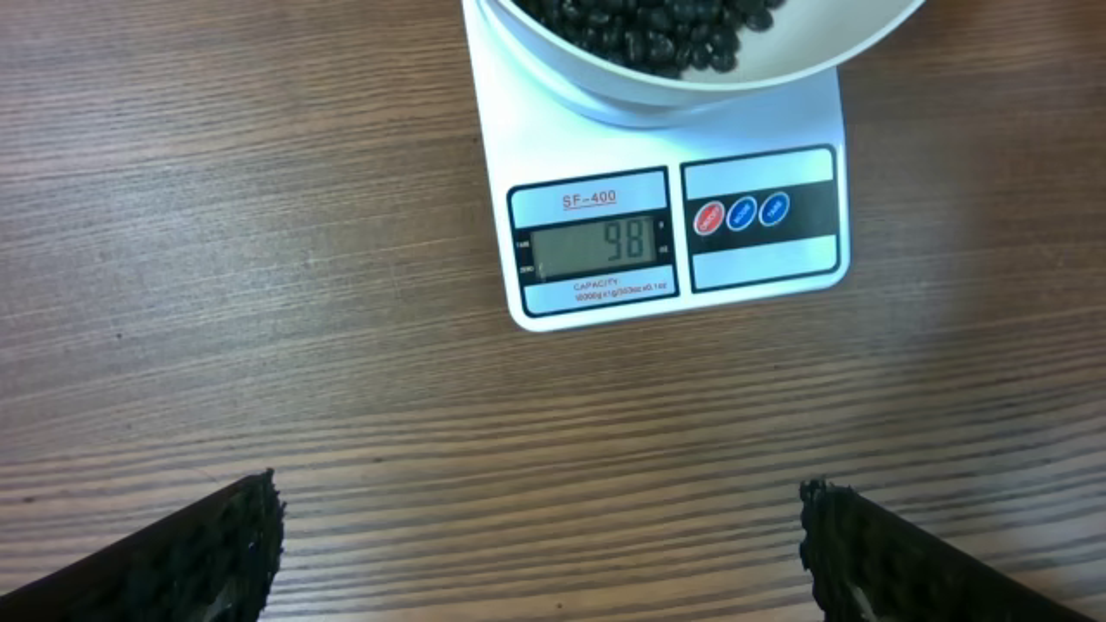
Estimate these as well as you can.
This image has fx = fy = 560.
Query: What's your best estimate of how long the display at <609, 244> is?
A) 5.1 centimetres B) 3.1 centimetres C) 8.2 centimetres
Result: A
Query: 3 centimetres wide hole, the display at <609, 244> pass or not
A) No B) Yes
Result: B
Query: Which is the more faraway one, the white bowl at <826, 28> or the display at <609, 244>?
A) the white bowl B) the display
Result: B
